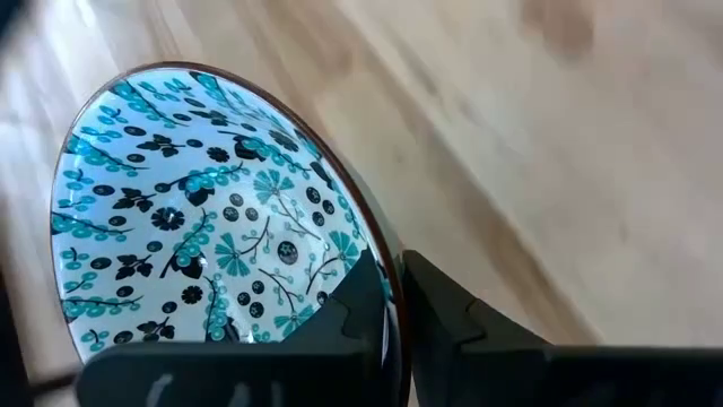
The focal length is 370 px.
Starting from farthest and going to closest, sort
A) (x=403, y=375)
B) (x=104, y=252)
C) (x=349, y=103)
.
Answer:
(x=349, y=103) > (x=104, y=252) > (x=403, y=375)

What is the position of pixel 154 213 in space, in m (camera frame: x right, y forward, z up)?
(-0.087, 0.150, -0.002)

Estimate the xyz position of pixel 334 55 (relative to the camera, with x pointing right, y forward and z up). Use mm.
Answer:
(-14, 178, 73)

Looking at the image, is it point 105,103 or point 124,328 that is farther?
point 124,328

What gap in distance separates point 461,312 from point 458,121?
0.099m

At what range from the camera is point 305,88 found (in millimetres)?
185

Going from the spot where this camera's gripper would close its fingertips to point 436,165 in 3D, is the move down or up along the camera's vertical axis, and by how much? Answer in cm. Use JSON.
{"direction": "up", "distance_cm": 3.6}

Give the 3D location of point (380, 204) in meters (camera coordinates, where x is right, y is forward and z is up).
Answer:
(0.007, 0.164, 0.001)

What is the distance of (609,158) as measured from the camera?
0.124 m

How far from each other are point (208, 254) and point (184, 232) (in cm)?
1.4

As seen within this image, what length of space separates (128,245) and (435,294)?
132 mm

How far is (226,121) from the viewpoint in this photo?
124 millimetres

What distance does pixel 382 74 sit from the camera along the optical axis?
16.5 cm

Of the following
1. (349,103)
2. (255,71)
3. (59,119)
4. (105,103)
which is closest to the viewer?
(105,103)

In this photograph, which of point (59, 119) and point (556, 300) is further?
point (59, 119)

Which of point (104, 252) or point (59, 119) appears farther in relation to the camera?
point (59, 119)

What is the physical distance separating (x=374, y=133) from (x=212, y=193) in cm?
7.4

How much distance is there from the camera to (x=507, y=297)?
13.8cm

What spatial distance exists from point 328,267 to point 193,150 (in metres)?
0.068

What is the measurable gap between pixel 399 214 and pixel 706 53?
0.376 feet

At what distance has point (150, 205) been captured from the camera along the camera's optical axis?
0.488 ft

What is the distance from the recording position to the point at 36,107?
1.056 ft

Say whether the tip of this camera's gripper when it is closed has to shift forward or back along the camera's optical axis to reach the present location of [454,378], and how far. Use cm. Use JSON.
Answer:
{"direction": "back", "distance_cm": 4.8}

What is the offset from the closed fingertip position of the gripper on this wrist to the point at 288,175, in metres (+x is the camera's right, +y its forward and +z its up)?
(-0.038, 0.026, 0.031)

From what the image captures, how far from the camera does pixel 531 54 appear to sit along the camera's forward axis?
0.136 metres

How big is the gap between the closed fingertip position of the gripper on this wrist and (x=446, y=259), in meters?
0.046

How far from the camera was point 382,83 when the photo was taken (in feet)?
0.542
